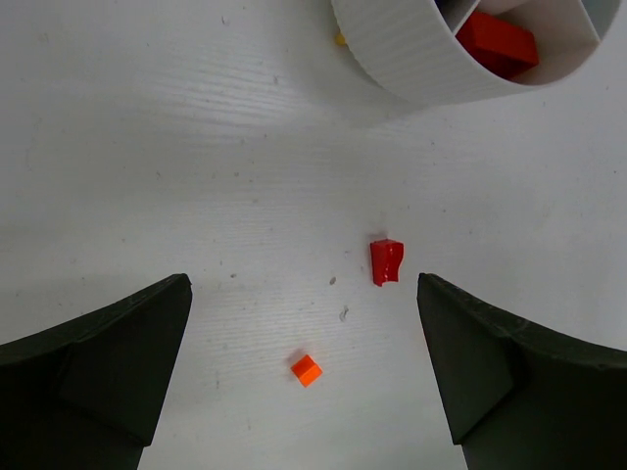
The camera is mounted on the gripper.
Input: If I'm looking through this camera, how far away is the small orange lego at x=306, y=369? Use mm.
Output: 261 millimeters.
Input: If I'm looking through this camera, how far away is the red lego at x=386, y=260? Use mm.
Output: 270 millimeters.
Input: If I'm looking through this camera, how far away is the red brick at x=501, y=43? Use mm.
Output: 199 millimeters.
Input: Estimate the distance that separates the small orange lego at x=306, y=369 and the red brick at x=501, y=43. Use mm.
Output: 226 millimeters.
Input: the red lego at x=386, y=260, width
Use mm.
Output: 22 millimeters.
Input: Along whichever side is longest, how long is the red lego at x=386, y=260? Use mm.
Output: 31 millimeters.
